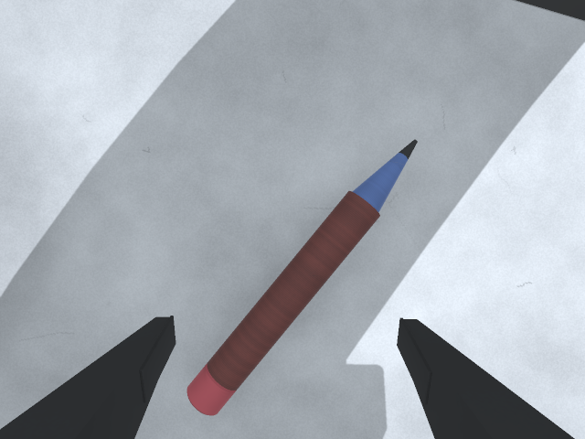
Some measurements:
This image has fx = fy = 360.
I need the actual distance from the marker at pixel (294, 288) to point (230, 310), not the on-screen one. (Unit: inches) 1.4 in
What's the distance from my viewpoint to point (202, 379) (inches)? 5.7 in
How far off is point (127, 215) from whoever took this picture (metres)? 0.158 m
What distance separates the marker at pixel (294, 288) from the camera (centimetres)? 14.2 cm
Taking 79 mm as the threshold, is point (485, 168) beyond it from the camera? yes
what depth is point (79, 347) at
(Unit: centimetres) 15.8 cm
